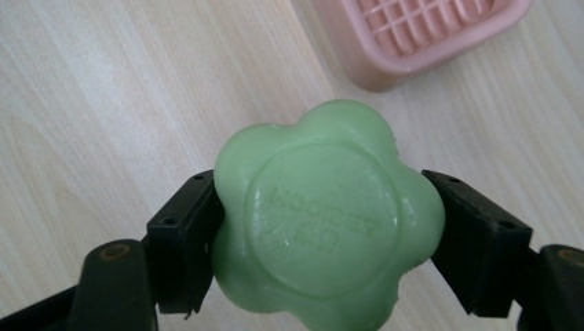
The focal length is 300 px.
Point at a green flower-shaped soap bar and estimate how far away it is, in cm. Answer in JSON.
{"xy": [334, 224], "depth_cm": 7.0}
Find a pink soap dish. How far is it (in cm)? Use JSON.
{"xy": [395, 37], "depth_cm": 14.3}
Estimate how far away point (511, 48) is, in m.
0.16
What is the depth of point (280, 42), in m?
0.16
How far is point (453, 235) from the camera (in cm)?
8.0
